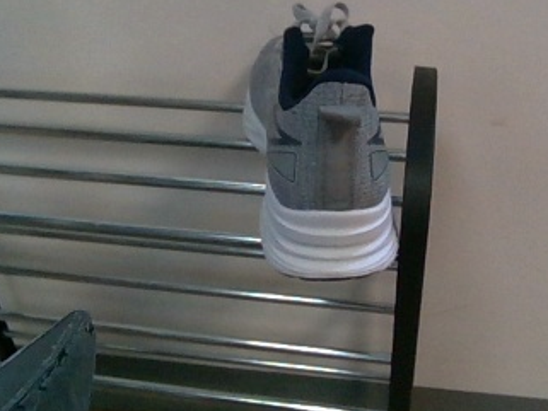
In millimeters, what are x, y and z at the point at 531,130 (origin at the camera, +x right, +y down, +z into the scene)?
(229, -67, 587)

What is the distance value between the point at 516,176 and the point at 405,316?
0.229m

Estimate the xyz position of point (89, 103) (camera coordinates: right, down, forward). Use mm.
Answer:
(-164, -92, 619)

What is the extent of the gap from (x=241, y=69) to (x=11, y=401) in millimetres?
537

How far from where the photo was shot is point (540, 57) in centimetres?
54.7

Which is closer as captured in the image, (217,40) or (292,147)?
(292,147)

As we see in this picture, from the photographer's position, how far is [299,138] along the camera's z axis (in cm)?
35.6

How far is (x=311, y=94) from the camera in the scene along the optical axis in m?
0.346

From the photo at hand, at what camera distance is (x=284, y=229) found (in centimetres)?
38.2

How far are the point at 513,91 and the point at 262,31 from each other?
0.724 ft

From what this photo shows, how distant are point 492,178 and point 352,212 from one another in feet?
1.009

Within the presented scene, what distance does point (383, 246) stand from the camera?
38.4 centimetres

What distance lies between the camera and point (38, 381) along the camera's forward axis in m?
0.084

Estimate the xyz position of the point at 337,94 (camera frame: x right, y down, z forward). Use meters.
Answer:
(0.032, -0.055, 0.334)

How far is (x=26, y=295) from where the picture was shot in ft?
2.786

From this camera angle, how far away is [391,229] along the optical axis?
0.392m

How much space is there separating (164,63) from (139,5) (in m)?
0.054

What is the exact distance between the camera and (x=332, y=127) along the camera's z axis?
1.099 feet

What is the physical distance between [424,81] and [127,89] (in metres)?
0.286

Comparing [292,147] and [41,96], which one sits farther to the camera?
[41,96]
